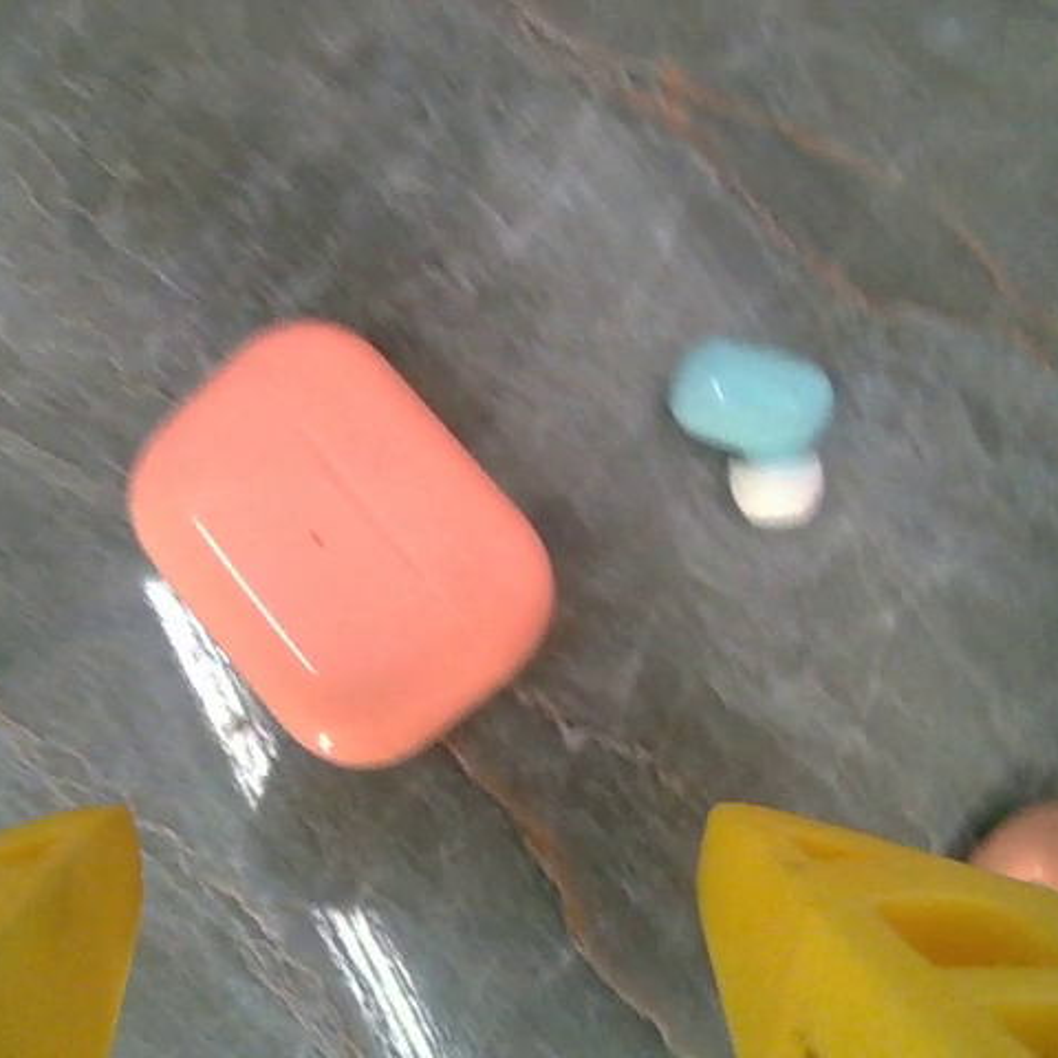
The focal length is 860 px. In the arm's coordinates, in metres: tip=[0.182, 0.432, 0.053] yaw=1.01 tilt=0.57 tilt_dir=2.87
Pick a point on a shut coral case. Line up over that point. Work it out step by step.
Shut coral case: pixel (342, 541)
Spot straight below the gripper: (464, 777)
Error right in the image ≈ -0.014 m
Error up in the image ≈ 0.034 m
Image right, in the arm's axes = (cos(yaw), sin(yaw)) = (cos(1.01), sin(1.01)) = (0.532, 0.847)
Image up, in the arm's axes = (-sin(yaw), cos(yaw)) = (-0.847, 0.532)
Move = error right × image right + error up × image up = -0.014 × (0.532, 0.847) + 0.034 × (-0.847, 0.532) = (-0.036, 0.006) m
New position = tip + move = (0.182, 0.432) + (-0.036, 0.006) = (0.146, 0.438) m
Distance to move = √((-0.036)² + 0.006²) = 0.036 m
Lined up to begin with (within 0.02 m)? 0.036 ≥ 0.02, so no
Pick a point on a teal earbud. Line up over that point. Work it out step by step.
Teal earbud: pixel (754, 408)
Spot straight below the gripper: (464, 777)
Error right in the image ≈ 0.041 m
Error up in the image ≈ 0.052 m
Image right, in the arm's axes = (cos(yaw), sin(yaw)) = (cos(1.01), sin(1.01)) = (0.532, 0.847)
Image up, in the arm's axes = (-sin(yaw), cos(yaw)) = (-0.847, 0.532)
Move = error right × image right + error up × image up = 0.041 × (0.532, 0.847) + 0.052 × (-0.847, 0.532) = (-0.022, 0.062) m
New position = tip + move = (0.182, 0.432) + (-0.022, 0.062) = (0.160, 0.494) m
Distance to move = √((-0.022)² + 0.062²) = 0.066 m
Lined up to begin with (within 0.02 m)? 0.066 ≥ 0.02, so no
